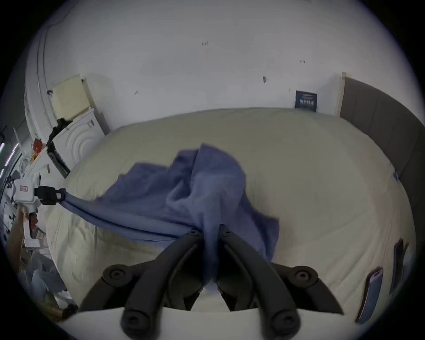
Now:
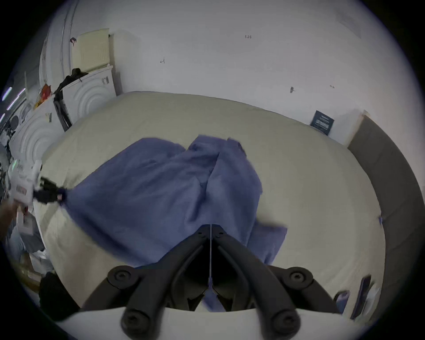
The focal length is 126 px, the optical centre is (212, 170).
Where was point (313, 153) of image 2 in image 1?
[303, 133]
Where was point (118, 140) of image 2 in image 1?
[110, 175]
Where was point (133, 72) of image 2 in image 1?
[114, 109]
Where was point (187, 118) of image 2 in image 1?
[169, 139]
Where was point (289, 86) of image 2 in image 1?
[260, 76]
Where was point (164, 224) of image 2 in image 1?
[154, 244]
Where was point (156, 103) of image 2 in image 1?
[140, 132]
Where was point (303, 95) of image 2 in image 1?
[277, 81]
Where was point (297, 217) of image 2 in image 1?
[298, 205]
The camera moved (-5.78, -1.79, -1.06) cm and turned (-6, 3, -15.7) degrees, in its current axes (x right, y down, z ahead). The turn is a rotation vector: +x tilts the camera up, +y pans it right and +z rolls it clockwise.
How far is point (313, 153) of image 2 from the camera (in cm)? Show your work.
Same point in image 1: (303, 133)
Lens distortion: too large to triangulate
Estimated depth ≈ 42.2 cm
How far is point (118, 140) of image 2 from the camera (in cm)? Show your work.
Same point in image 1: (110, 175)
Lens distortion: too large to triangulate
Estimated depth ≈ 37.8 cm
